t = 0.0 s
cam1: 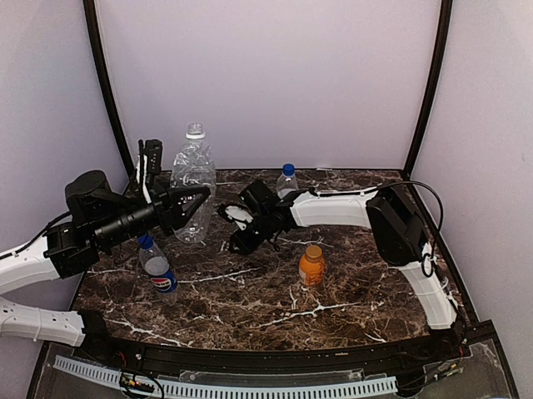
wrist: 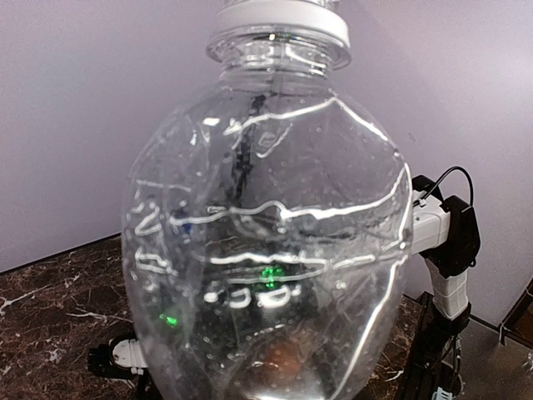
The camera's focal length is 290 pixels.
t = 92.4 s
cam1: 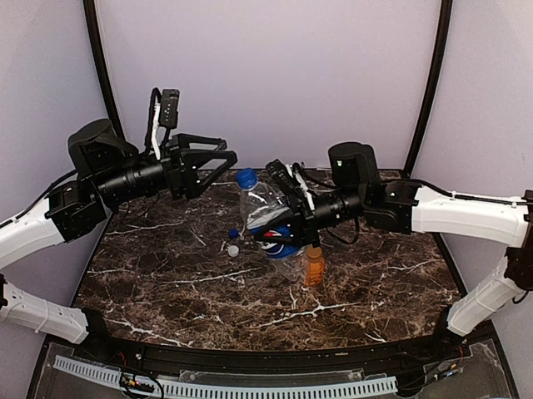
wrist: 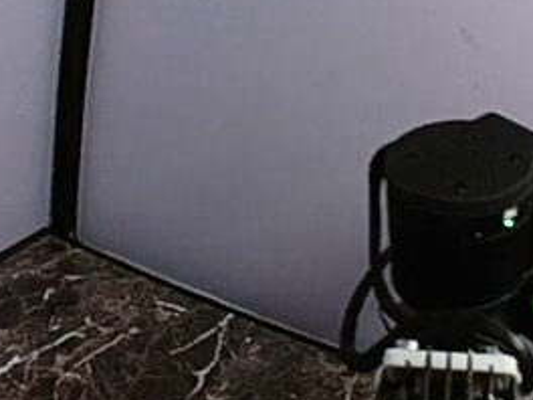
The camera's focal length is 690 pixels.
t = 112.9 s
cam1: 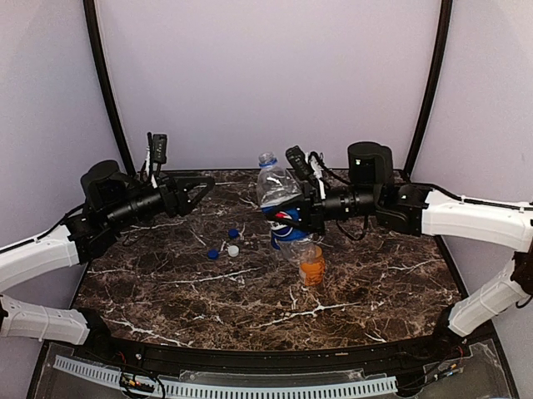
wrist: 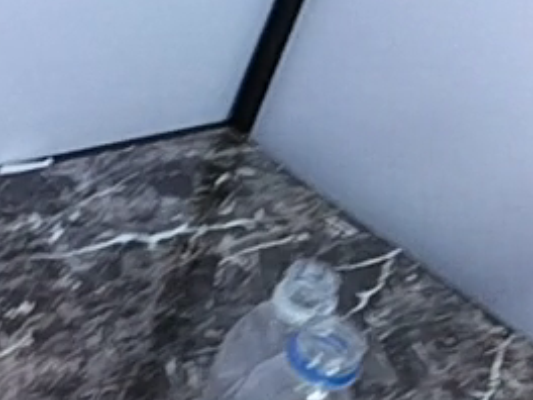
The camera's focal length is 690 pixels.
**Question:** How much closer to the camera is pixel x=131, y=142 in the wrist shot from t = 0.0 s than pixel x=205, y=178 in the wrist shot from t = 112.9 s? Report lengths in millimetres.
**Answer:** 194 millimetres.

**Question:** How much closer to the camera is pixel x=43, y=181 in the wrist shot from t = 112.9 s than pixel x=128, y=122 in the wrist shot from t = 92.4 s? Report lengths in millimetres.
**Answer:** 242 millimetres.

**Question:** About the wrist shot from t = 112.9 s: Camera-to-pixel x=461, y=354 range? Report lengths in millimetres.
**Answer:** 696 millimetres.

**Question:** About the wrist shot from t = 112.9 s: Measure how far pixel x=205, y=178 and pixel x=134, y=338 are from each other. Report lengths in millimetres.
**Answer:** 296 millimetres.

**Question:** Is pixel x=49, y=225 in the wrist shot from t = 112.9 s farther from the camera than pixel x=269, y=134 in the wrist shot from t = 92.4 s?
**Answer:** No.

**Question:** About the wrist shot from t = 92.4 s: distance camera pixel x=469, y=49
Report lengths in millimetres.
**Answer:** 710 millimetres.

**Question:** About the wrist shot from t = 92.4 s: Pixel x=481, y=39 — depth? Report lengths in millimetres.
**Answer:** 700 millimetres.

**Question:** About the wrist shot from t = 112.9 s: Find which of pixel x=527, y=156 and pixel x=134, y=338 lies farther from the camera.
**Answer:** Pixel x=527, y=156.

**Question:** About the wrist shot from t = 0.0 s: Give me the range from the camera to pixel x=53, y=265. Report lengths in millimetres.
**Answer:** 496 millimetres.

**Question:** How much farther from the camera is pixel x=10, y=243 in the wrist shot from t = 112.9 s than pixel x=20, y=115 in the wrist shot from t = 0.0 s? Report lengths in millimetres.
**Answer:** 215 millimetres.

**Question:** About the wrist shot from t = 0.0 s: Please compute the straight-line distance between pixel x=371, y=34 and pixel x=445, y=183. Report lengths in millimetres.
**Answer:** 450 millimetres.

